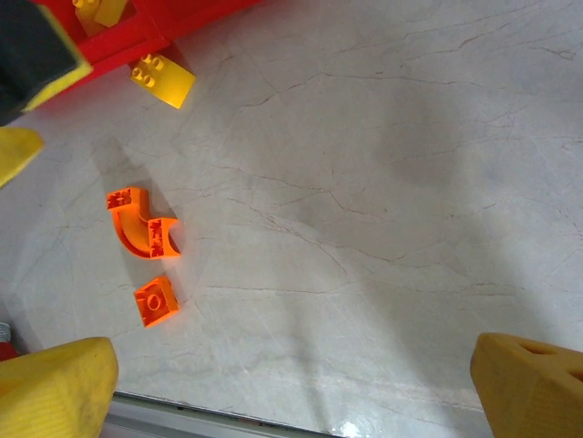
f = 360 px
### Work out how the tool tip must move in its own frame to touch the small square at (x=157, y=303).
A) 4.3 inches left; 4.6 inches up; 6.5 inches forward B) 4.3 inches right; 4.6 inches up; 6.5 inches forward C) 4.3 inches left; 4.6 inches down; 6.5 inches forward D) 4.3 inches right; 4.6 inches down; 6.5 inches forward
C

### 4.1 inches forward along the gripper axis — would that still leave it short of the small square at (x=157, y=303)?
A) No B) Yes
B

